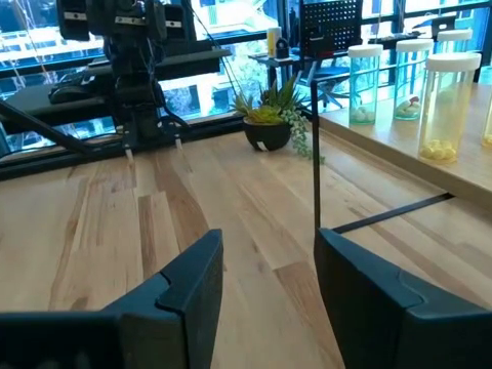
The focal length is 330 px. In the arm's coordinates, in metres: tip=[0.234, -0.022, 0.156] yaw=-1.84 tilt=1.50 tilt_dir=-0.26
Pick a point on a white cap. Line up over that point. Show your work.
White cap: at (448, 62)
Where the gripper would land: below the image
Offset right in the image ≈ 0.106 m
Offset up in the image ≈ 0.100 m
Image right, in the arm's axes = (cos(yaw), sin(yaw)) = (cos(-1.84), sin(-1.84)) = (-0.266, -0.964)
Image up, in the arm's axes = (-sin(yaw), cos(yaw)) = (0.964, -0.266)
Move = offset right · image right + offset up · image up = 0.106 · (-0.266, -0.964) + 0.100 · (0.964, -0.266) = (0.068, -0.129) m
Target = tip + move = (0.234, -0.022) + (0.068, -0.129) = (0.302, -0.151) m
Distance to move = √(0.068² + (-0.129)²) = 0.146 m
Lined up before the move (within 0.02 m)? 0.146 ≥ 0.02, so no
